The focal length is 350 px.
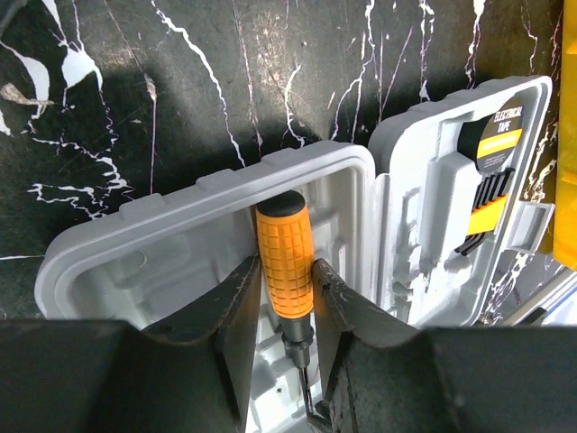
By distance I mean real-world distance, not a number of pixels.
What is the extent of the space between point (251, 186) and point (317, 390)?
15.3 cm

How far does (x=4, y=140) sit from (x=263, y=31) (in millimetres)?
83

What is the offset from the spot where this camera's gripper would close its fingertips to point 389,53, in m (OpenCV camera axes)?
(0.045, -0.090, 0.000)

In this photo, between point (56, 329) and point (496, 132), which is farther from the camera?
point (496, 132)

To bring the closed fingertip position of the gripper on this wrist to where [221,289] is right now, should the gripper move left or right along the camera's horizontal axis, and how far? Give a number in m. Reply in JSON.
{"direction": "left", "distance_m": 0.018}

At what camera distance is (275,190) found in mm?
117

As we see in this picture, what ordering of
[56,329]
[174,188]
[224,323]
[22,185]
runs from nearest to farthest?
[56,329]
[224,323]
[22,185]
[174,188]

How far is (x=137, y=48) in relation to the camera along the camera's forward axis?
0.327ft

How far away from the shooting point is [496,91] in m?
0.164

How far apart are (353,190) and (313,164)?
0.028m

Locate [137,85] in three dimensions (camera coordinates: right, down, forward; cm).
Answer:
(-4.5, -4.0, 10.4)

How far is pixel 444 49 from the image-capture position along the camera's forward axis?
0.543ft

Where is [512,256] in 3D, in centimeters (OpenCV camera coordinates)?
(22.0, 3.6, 34.4)

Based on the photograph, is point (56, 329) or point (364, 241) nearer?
point (56, 329)

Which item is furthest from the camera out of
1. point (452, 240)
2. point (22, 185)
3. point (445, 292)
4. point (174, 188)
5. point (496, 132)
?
point (445, 292)

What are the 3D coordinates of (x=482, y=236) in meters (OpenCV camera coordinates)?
(0.134, 0.012, 0.243)

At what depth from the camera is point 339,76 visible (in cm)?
14.1

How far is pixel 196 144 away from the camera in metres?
0.122

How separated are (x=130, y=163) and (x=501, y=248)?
24.6 centimetres

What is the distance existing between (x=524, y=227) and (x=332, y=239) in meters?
0.160

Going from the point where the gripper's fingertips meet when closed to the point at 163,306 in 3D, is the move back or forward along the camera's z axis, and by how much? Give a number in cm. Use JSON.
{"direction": "back", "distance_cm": 2.2}

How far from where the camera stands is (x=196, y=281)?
13.4 centimetres

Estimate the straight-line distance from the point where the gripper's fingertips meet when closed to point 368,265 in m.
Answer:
0.042

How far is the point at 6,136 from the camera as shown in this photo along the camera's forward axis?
0.093m

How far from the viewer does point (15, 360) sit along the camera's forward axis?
0.106 feet

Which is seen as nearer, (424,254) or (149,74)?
(149,74)

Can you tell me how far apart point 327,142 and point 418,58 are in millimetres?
68
